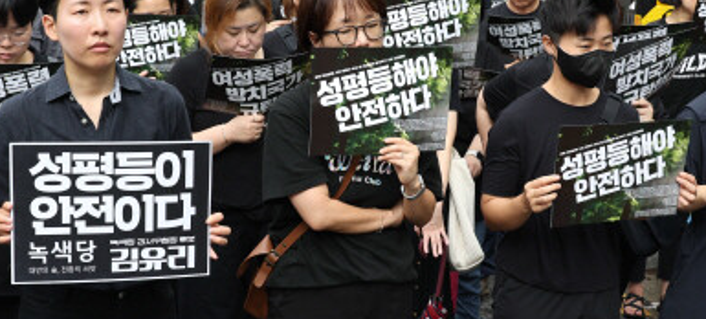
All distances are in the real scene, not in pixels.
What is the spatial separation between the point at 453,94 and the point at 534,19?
3.72ft

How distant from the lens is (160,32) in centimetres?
522

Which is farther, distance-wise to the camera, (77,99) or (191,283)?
(191,283)

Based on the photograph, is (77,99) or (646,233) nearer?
(77,99)

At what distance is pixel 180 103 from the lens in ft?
11.2

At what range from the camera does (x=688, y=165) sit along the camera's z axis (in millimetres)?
4026

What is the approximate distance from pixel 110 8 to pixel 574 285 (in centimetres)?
178

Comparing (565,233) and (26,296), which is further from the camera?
(565,233)

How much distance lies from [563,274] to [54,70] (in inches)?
79.1

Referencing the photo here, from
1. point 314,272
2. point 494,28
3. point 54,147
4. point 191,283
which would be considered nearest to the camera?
point 54,147

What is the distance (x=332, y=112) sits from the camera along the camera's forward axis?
3.41 metres

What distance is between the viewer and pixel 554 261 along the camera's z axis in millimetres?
3936

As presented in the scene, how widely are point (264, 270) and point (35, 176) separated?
0.92 m

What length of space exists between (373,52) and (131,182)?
0.83 meters

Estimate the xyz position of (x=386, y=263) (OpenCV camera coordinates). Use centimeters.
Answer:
(10, 33, 366)

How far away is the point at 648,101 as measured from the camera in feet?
16.7

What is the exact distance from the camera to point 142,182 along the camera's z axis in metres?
3.11

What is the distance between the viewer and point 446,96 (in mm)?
3569

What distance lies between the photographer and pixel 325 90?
11.1 ft

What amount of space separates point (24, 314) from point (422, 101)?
4.38ft

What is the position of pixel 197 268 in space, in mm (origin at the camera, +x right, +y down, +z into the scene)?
(-433, 303, 3206)

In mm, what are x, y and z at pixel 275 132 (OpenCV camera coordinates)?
(-239, -82, 3590)

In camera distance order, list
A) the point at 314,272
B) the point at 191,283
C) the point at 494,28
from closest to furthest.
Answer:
1. the point at 314,272
2. the point at 191,283
3. the point at 494,28
